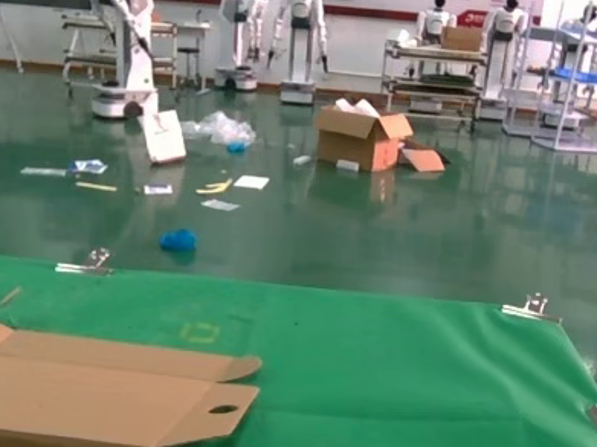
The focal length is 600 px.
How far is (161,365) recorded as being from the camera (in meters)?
0.610

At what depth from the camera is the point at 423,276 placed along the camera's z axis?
275.6 cm

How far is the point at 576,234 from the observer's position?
3.420 meters

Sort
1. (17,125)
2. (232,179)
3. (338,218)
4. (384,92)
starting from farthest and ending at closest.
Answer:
(384,92), (17,125), (232,179), (338,218)

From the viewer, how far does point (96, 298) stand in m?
0.748

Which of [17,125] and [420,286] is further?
[17,125]

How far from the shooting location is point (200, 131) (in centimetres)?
496.4

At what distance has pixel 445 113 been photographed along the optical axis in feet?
20.645

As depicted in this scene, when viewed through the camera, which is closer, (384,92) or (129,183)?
(129,183)

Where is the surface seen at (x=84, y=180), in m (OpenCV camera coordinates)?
(-1.289, -0.257, 3.712)

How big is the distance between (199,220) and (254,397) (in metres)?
2.740

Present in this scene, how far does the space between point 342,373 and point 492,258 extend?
2.589 m

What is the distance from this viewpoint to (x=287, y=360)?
2.072ft

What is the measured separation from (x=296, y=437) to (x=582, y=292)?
2545mm

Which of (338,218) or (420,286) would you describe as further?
(338,218)

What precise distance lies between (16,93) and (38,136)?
1770mm

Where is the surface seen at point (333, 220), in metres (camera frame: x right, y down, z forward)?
(0.201, -0.016, 3.379)

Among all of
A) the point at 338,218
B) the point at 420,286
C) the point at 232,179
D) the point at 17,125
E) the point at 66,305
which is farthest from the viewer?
the point at 17,125

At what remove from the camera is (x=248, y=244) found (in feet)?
9.674

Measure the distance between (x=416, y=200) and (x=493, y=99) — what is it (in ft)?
9.550

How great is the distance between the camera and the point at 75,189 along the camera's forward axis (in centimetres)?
354.2

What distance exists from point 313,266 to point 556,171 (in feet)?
9.563

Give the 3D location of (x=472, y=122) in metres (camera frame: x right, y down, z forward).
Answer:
(1.848, -1.069, 6.260)
